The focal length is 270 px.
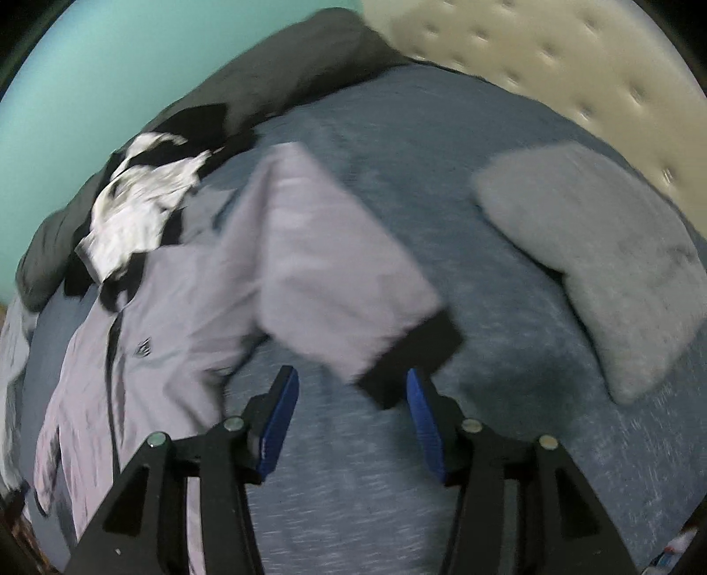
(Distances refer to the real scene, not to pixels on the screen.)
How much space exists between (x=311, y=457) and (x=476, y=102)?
2.109ft

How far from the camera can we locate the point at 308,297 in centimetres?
21.5

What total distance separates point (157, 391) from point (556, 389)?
40.3 centimetres

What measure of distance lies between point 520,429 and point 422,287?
0.457 ft

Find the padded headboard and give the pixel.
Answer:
(553, 58)

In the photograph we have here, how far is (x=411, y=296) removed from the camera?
0.206 meters

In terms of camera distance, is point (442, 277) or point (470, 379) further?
point (442, 277)

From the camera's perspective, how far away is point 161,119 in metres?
0.568

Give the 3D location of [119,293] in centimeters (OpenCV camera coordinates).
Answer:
(-47.8, -2.1, 40.4)

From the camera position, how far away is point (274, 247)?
22.7cm

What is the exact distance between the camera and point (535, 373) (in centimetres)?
18.1

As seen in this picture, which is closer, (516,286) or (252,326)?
(516,286)

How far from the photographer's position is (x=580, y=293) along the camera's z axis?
0.548ft

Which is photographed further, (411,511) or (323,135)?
(323,135)

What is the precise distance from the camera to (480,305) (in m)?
0.229

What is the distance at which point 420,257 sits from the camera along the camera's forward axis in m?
0.275

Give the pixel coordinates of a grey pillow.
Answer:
[597,257]

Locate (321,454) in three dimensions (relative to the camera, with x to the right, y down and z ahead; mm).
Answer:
(-27, 128, 206)

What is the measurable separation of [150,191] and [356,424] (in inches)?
26.25
